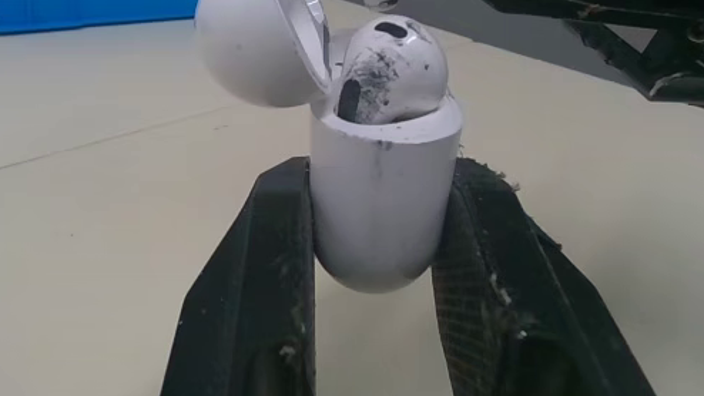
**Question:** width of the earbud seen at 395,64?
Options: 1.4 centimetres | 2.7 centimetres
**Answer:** 1.4 centimetres

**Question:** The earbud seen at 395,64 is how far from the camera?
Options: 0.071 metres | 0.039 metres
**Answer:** 0.071 metres

